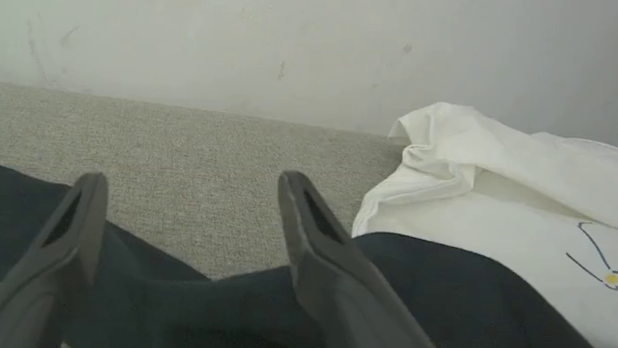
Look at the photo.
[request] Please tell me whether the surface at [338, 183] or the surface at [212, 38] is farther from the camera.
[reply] The surface at [212, 38].
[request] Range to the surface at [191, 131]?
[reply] About 305 mm.
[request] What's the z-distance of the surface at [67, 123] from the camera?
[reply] About 268 mm.
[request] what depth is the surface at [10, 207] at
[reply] About 173 mm.
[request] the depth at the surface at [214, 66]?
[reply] About 460 mm.
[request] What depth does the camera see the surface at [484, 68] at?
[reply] About 530 mm.
